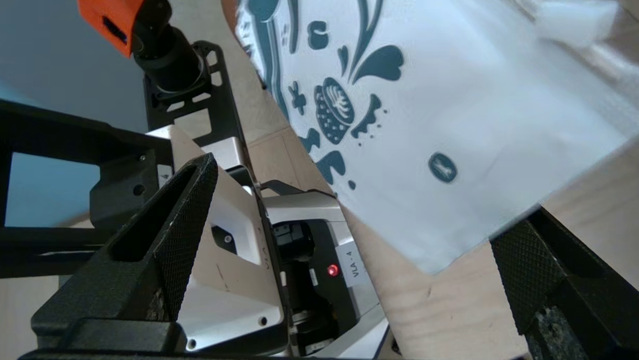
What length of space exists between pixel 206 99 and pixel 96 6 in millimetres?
204

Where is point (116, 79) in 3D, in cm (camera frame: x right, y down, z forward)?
(-69.8, -34.4, 113.5)

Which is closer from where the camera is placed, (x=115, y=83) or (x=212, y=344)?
(x=212, y=344)

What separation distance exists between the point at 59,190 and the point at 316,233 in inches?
40.33

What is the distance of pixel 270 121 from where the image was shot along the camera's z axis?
139.3 centimetres

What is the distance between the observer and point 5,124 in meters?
0.193

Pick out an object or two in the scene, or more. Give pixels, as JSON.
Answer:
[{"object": "bag", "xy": [477, 110]}]

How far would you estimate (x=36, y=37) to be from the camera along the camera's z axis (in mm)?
874

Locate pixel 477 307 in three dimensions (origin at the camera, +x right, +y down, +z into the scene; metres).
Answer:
(0.135, 0.109, 0.287)

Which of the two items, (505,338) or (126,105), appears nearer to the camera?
(505,338)

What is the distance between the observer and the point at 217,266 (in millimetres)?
277

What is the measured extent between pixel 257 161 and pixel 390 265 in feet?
3.559

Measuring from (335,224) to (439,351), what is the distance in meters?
0.593

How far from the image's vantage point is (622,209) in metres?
0.293

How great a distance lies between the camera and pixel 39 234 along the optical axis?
0.568 feet

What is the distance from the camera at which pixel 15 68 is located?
818 millimetres

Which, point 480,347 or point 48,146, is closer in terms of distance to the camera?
point 48,146

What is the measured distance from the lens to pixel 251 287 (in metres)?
0.348
